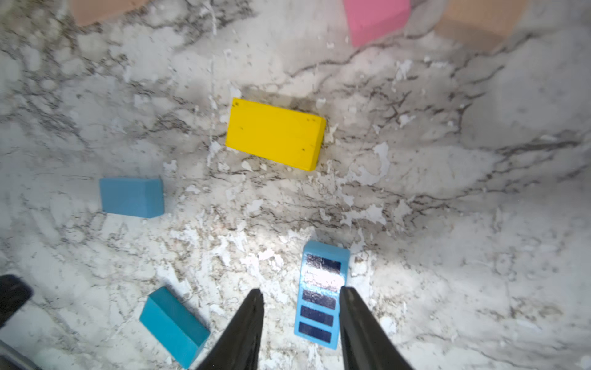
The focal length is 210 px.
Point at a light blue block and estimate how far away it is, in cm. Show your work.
Location: (179, 332)
Opposite edges: (147, 300), (199, 352)
Span in the image = √((199 − 147)² + (352 − 300)²) = 74 px
Physical span ≈ 6.1 cm
Depth = focal length × physical span ÷ span in the image = 210 × 6.1 ÷ 74 = 17.3 cm
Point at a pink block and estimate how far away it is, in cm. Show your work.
Location: (374, 17)
Opposite edges: (348, 23), (405, 23)
Span in the image = 405 − 348 = 57 px
Physical span ≈ 3.1 cm
Depth = focal length × physical span ÷ span in the image = 210 × 3.1 ÷ 57 = 11.4 cm
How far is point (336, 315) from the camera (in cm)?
12.7
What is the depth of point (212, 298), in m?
0.174
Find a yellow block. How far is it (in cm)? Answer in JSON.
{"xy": [278, 134], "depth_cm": 12.5}
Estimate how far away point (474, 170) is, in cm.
11.1
